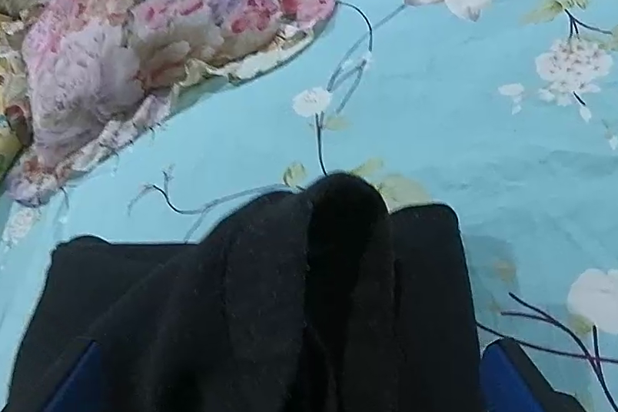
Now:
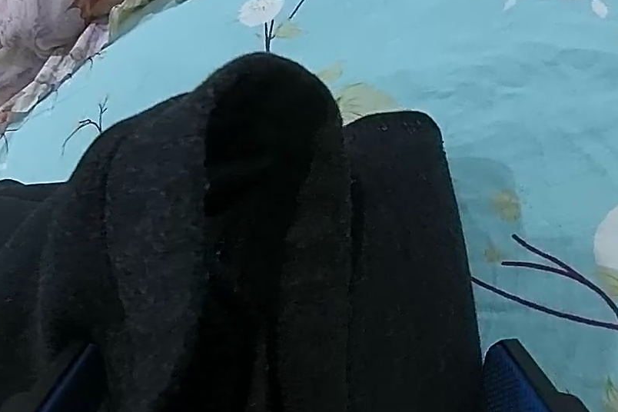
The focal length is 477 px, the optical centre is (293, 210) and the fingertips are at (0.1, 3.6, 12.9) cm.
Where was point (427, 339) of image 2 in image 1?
[445, 364]
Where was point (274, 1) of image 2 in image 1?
[324, 94]
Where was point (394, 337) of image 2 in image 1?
[422, 364]
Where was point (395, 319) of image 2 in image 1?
[423, 351]
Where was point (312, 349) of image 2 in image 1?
[367, 371]
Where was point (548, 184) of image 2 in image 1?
[536, 254]
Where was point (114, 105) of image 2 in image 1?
[179, 175]
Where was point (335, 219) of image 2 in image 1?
[383, 285]
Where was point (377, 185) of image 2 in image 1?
[411, 260]
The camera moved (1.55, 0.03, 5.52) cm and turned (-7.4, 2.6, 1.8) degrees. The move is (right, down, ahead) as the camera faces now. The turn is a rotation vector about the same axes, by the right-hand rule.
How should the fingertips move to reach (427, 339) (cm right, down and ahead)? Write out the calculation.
Match in image 1: (445, 364)
Lens distortion: too large to triangulate
Estimated depth ≈ 11.3 cm
Right of the camera ≈ 3.4 cm
Down from the camera ≈ 3.2 cm
From the fingertips = (right, down, depth) - fingertips = (3.4, 3.2, 11.3) - (0.1, 3.6, 12.9) = (3.3, -0.4, -1.6) cm
Between the fingers? maybe
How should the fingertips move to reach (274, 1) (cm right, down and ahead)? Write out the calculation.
Match in image 1: (324, 94)
Lens distortion: too large to triangulate
Estimated depth ≈ 27.7 cm
Right of the camera ≈ -1.2 cm
Down from the camera ≈ -13.1 cm
From the fingertips = (right, down, depth) - fingertips = (-1.2, -13.1, 27.7) - (0.1, 3.6, 12.9) = (-1.3, -16.7, 14.8) cm
Between the fingers? no
